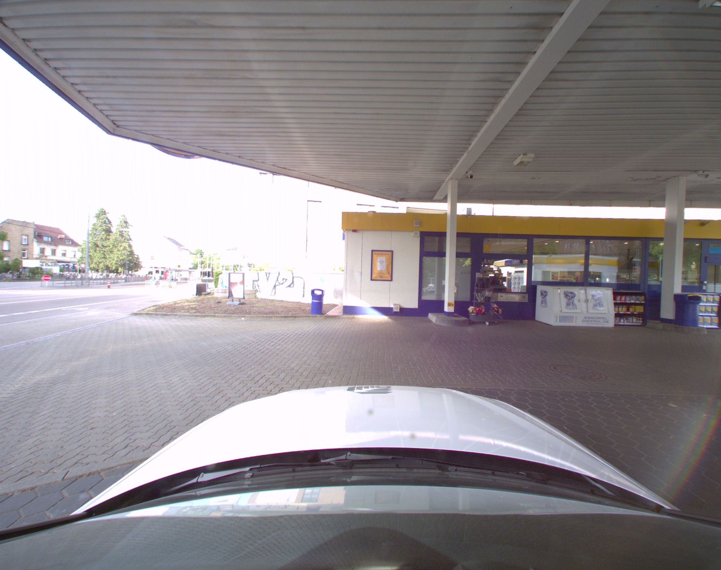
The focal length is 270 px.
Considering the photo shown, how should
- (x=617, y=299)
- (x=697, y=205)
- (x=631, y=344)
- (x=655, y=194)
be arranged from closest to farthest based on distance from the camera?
1. (x=631, y=344)
2. (x=617, y=299)
3. (x=655, y=194)
4. (x=697, y=205)

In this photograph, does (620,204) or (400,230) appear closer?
(400,230)

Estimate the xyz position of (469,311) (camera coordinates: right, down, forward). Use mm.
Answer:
(3187, 852, 8232)

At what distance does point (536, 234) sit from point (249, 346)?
947 centimetres

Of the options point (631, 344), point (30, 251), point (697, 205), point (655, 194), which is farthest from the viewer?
point (30, 251)

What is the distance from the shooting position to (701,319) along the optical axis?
8.54 meters

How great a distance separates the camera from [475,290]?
8.38m

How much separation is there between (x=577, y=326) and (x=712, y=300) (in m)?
4.56

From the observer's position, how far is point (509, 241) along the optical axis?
10105 mm

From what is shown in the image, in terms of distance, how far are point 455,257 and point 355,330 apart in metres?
3.87

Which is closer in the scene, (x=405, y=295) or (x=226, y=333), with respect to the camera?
(x=226, y=333)

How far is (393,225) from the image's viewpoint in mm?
9237

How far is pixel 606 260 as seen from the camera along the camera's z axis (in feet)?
44.3

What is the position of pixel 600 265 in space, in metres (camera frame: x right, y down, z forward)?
(11.91, -0.88, 13.67)

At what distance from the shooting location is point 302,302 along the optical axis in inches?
623

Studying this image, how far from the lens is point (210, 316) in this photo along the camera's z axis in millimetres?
9898

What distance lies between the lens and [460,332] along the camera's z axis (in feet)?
23.2

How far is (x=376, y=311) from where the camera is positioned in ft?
30.8

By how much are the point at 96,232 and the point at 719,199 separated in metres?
92.0

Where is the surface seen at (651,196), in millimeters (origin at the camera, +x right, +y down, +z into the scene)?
(10551, -3184, 9960)

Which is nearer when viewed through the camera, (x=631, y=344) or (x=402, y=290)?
(x=631, y=344)

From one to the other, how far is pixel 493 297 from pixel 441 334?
139 inches

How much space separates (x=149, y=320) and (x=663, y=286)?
17.3 m
